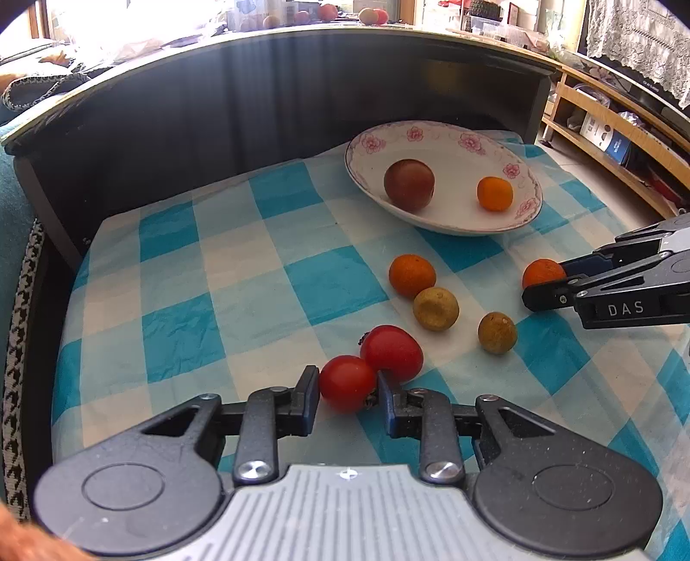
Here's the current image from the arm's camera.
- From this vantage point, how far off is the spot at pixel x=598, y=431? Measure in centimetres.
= 15.2
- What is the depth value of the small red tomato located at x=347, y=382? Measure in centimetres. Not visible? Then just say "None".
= 14.3
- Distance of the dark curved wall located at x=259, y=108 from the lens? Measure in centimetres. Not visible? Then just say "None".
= 24.3
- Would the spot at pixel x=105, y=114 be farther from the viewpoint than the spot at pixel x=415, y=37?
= No.
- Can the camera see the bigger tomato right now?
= Yes.
